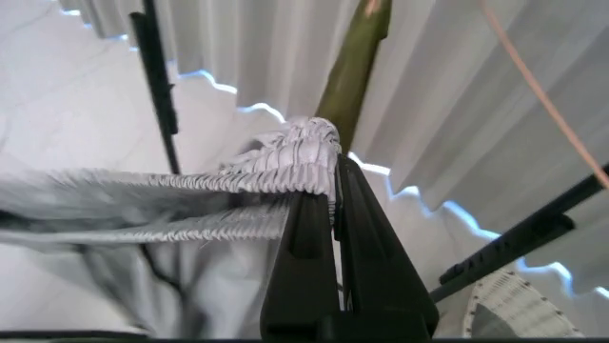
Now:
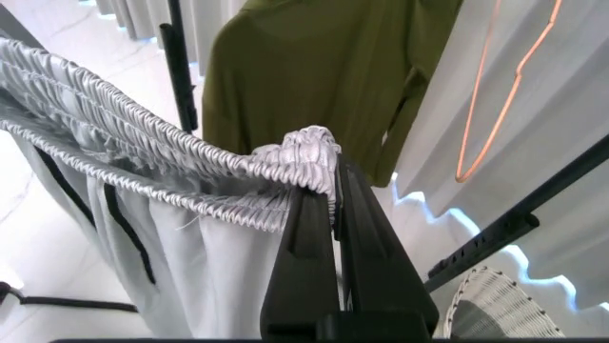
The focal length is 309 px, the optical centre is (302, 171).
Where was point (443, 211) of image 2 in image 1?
[439, 205]
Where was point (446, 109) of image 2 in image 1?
[441, 100]
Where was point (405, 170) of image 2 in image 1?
[400, 164]
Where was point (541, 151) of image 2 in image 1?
[540, 141]
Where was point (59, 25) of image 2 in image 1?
[14, 22]
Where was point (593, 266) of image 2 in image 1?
[590, 253]
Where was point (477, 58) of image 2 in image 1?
[473, 46]
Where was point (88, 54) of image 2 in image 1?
[50, 54]
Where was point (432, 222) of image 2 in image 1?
[428, 217]
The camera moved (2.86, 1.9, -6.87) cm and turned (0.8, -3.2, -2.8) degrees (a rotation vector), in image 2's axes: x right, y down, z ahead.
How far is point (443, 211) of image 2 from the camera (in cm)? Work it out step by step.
Match in image 1: (439, 205)
Lens distortion: small
Without the rotation = (439, 205) rotated by (-0.8, 3.2, 2.8) degrees = (458, 218)
Shift in x = 458 - 443 = 15 px
Pixels from centre = 458 - 302 = 156 px
Depth = (focal length * move right - pixels from centre * move ahead) / shift = (309 * 2.86 - 156 * (-6.87)) / 15 = (883.74 - (-1071.72)) / 15 = 1955.46 / 15 = 130.4 cm
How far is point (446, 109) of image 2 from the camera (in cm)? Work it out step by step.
Match in image 1: (441, 100)
Lens distortion: small
Without the rotation = (441, 100) rotated by (-0.8, 3.2, 2.8) degrees = (465, 110)
Shift in x = 465 - 446 = 19 px
Pixels from centre = 465 - 302 = 163 px
Depth = (focal length * move right - pixels from centre * move ahead) / shift = (309 * 2.86 - 163 * (-6.87)) / 19 = (883.74 - (-1119.81)) / 19 = 2003.55 / 19 = 105.5 cm
